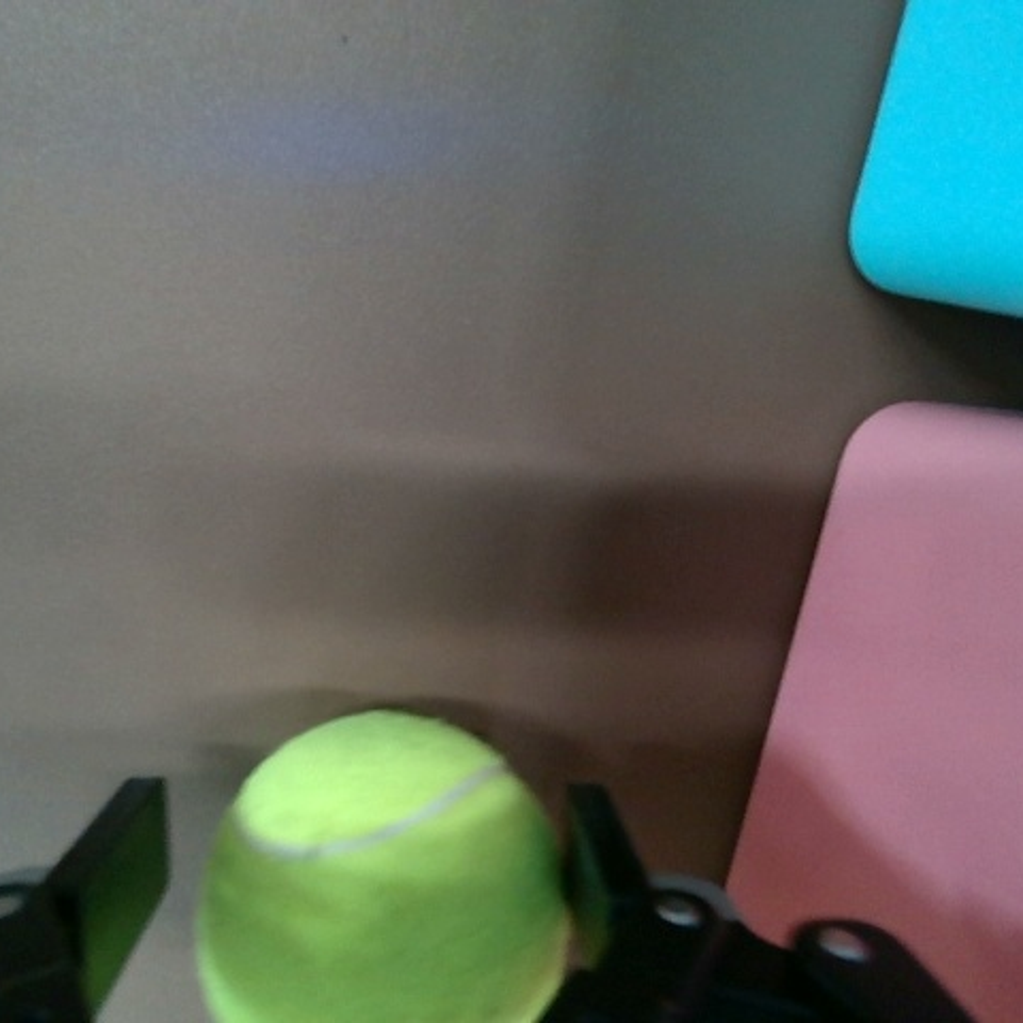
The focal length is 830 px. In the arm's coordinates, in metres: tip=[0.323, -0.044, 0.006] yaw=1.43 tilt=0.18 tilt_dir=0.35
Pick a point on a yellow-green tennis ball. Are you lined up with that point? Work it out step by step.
Yellow-green tennis ball: at (380, 885)
Spot straight below the gripper: (370, 814)
Offset right in the image: about 0.000 m
Offset up in the image: about 0.012 m, ignoring height (the point only appears below the landing spot because of the viewpoint)
Image right, in the arm's axes = (cos(yaw), sin(yaw)) = (cos(1.43), sin(1.43)) = (0.140, 0.990)
Image up, in the arm's axes = (-sin(yaw), cos(yaw)) = (-0.990, 0.140)
Move = offset right * image right + offset up * image up = 0.000 * (0.140, 0.990) + 0.012 * (-0.990, 0.140) = (-0.012, 0.002) m
Target = tip + move = (0.323, -0.044) + (-0.012, 0.002) = (0.311, -0.042) m
Distance to move = sqrt((-0.012)^2 + 0.002^2) = 0.012 m
Lined up (within 0.02 m)? 0.012 < 0.02, so yes
